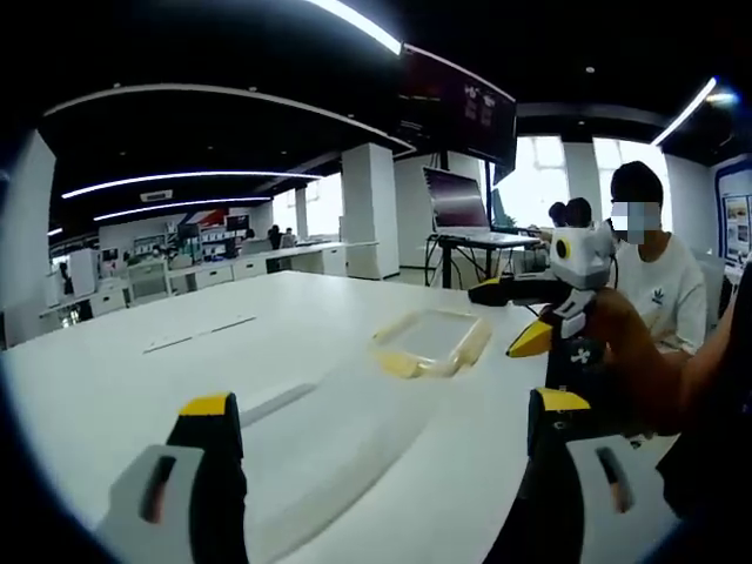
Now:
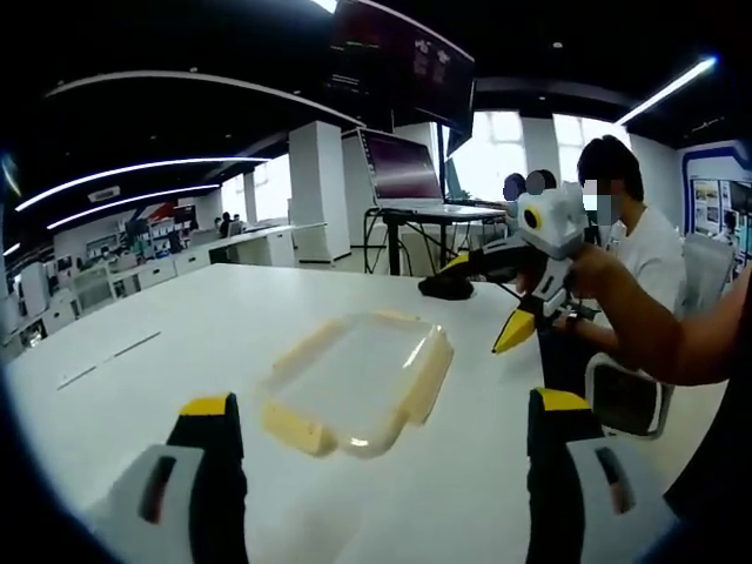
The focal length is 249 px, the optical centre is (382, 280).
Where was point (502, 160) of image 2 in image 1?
[546, 186]
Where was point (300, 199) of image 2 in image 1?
[352, 217]
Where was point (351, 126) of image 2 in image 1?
[402, 149]
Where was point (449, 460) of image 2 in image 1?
[487, 381]
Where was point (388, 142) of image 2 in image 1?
[444, 178]
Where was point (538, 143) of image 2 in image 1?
[580, 168]
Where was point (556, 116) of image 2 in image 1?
[596, 140]
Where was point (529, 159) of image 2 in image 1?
[571, 184]
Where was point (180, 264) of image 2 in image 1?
[237, 269]
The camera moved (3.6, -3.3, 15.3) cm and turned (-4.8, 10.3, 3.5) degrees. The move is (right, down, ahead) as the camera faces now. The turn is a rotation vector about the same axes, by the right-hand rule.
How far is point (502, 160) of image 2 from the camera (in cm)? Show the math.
In image 1: (546, 186)
Lens distortion: too large to triangulate
Estimated depth ~ 359.7 cm
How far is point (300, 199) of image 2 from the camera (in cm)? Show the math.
In image 1: (352, 217)
Lens distortion: small
Without the rotation = (352, 217) rotated by (4.8, -10.3, -3.5) degrees = (299, 195)
Disparity in y = 195 - 199 = -4 px, too small to triangulate
Estimated depth ~ 405.7 cm
